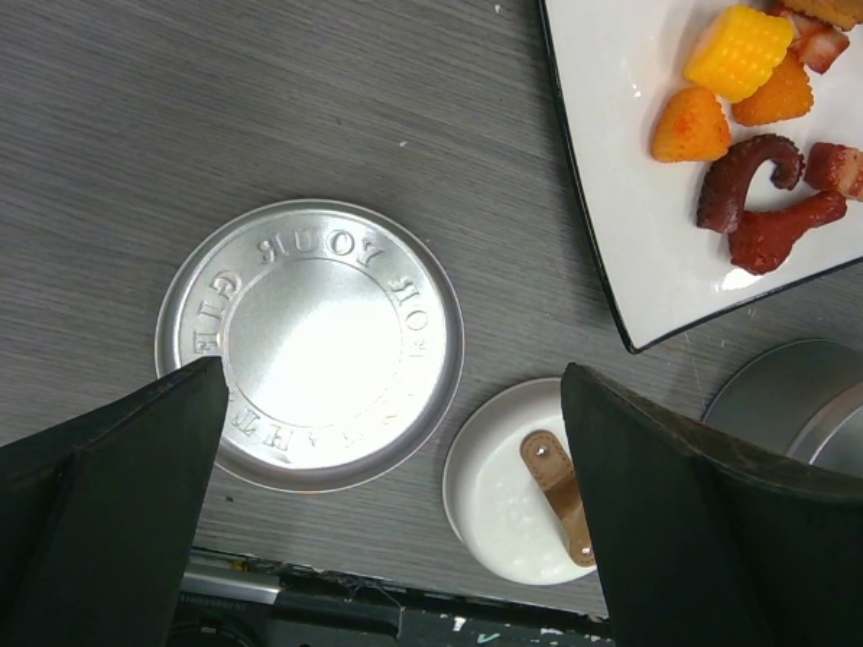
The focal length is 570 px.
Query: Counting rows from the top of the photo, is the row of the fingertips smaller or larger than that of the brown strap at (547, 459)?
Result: Smaller
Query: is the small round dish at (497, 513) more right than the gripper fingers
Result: Yep
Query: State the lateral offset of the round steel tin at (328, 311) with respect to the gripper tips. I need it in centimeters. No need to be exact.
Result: Left: 3 centimeters
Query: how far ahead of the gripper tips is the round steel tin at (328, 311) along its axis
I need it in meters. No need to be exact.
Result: 0.09 meters
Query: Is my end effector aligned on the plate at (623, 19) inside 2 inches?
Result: Nope
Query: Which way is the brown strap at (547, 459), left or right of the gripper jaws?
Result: Right
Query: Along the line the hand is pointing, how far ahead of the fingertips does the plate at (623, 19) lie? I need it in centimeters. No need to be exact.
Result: 17 centimeters
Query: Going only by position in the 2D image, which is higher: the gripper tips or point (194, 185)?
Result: Point (194, 185)
